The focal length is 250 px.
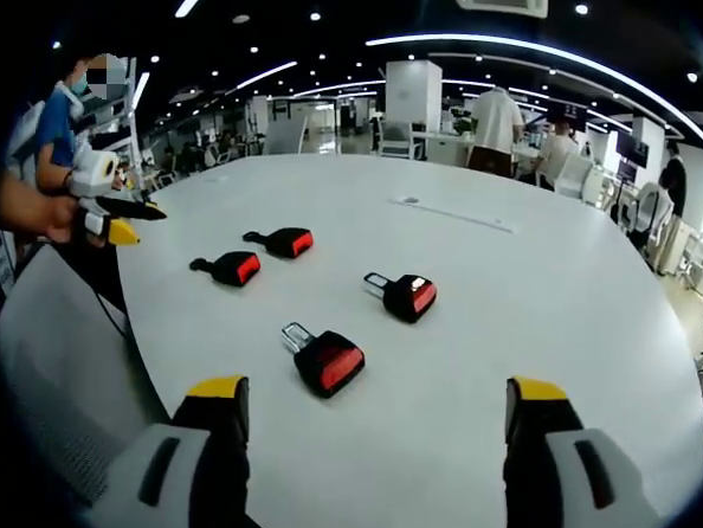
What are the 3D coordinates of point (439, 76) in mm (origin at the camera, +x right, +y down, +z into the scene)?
(1897, -4261, 4206)

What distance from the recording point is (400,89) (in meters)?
4.365

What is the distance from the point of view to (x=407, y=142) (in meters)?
2.865

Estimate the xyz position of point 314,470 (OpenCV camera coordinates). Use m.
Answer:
(-0.030, 0.150, 0.135)

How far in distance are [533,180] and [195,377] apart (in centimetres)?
304.1

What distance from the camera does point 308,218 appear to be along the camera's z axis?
517 mm

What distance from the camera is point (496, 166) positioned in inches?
88.65

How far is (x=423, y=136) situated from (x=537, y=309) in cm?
321.2

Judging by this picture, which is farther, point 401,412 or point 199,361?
point 199,361

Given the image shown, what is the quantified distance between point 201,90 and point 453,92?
22.475 feet

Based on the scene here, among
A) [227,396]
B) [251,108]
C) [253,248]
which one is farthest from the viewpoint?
[251,108]

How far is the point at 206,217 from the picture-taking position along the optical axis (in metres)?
0.594

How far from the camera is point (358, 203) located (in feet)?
1.904

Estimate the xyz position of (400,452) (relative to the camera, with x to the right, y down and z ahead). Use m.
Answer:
(0.034, 0.141, 0.145)

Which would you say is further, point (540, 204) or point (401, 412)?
point (540, 204)

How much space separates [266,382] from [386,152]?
10.712ft

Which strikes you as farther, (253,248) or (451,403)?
(253,248)

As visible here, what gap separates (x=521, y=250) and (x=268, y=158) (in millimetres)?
1519

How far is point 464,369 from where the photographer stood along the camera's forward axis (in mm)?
202

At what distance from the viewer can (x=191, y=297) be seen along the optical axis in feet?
1.019

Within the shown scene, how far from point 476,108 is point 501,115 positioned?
0.343 metres

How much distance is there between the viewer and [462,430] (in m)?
0.152

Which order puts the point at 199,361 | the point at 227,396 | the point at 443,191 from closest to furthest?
the point at 227,396
the point at 199,361
the point at 443,191
